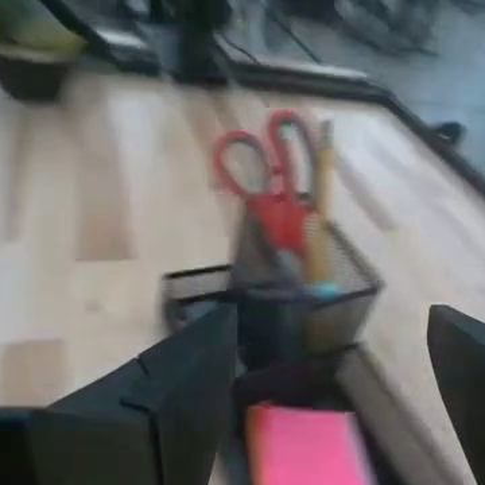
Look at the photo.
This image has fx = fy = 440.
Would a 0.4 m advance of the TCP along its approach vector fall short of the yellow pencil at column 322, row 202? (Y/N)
N
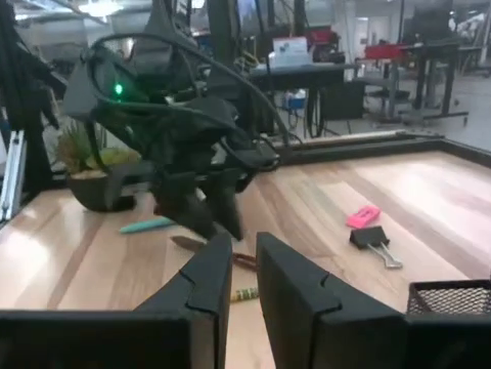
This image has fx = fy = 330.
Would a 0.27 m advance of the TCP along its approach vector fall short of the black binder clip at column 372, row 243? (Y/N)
N
